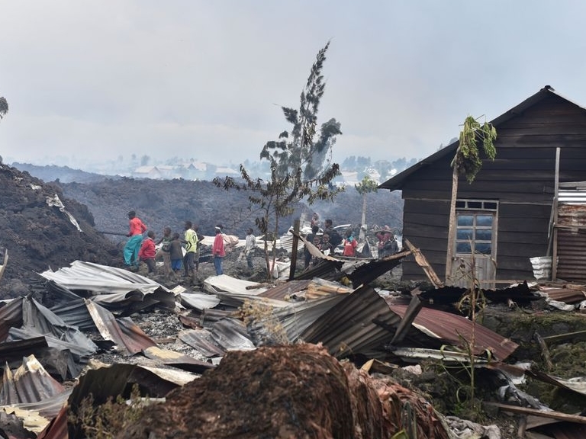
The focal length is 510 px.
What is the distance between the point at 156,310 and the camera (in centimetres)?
879

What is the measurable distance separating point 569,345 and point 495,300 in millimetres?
1292

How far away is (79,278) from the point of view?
9.27 m

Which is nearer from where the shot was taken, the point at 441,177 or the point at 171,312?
the point at 171,312

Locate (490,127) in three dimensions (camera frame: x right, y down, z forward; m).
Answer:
(3.67, -1.71, 9.71)

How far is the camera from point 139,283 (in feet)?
30.7

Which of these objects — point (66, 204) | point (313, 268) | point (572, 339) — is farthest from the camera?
point (66, 204)

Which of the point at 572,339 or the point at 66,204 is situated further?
the point at 66,204

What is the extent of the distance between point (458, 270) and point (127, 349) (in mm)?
4224

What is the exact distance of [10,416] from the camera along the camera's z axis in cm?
350

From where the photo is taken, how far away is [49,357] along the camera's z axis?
5.22m

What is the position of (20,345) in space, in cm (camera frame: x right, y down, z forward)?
(-279, 129, 518)

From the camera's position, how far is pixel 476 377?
4.83m

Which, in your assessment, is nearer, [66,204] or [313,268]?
[313,268]

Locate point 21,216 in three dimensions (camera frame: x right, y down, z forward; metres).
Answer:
(-8.86, -0.09, 16.50)

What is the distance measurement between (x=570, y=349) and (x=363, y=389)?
483 centimetres

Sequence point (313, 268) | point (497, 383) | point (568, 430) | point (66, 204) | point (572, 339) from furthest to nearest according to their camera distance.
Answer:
point (66, 204) > point (313, 268) > point (572, 339) > point (497, 383) > point (568, 430)

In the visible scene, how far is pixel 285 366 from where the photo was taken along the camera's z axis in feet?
6.12

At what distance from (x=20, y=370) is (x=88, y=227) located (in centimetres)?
1598

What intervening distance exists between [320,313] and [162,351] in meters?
2.14

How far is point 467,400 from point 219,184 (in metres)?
8.81

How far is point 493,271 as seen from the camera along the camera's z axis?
39.0 ft

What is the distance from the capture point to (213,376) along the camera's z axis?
1.94m
